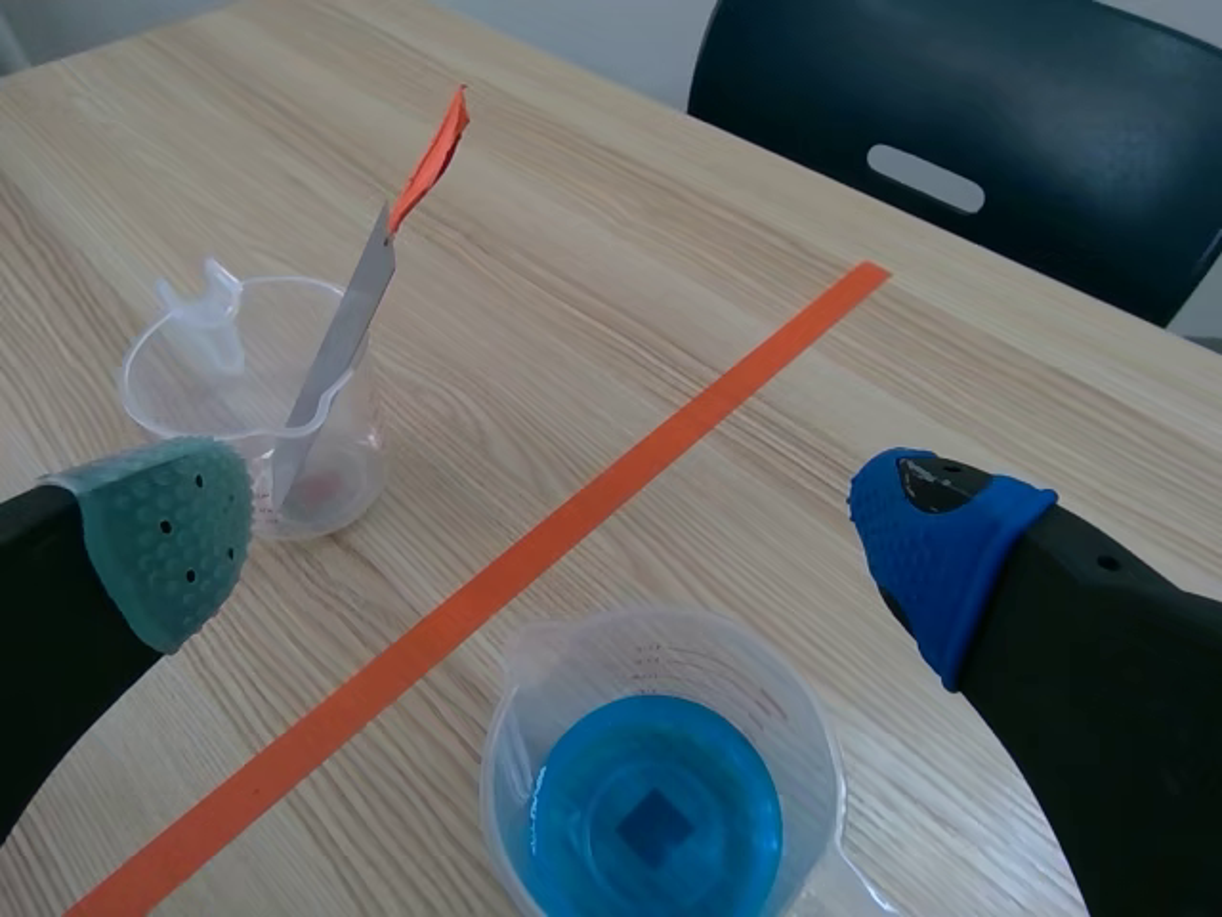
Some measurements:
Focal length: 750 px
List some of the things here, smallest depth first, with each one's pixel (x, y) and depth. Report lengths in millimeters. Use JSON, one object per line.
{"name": "orange tape strip", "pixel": [440, 153], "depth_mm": 244}
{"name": "measuring cup with blue liquid", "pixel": [646, 761], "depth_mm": 254}
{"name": "orange tape strip", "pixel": [168, 860], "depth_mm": 259}
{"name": "metal spatula with orange tape", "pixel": [375, 270], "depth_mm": 270}
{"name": "clear plastic measuring cup", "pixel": [231, 362], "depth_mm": 327}
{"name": "dark plastic chair", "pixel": [1091, 130], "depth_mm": 529}

